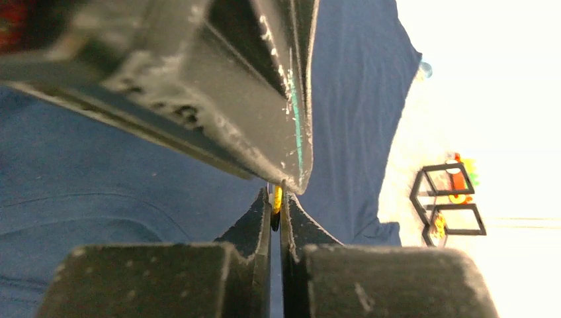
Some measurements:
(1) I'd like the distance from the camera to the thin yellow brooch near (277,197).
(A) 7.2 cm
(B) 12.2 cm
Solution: (B) 12.2 cm
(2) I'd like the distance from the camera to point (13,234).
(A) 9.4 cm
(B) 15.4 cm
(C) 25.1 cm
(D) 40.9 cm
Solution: (B) 15.4 cm
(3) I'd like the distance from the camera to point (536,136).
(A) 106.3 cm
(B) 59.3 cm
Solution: (B) 59.3 cm
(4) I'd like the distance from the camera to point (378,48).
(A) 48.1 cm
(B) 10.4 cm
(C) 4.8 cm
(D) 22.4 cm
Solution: (A) 48.1 cm
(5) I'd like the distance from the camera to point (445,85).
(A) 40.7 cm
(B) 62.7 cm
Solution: (B) 62.7 cm
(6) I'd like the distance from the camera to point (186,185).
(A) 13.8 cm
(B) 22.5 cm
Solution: (B) 22.5 cm
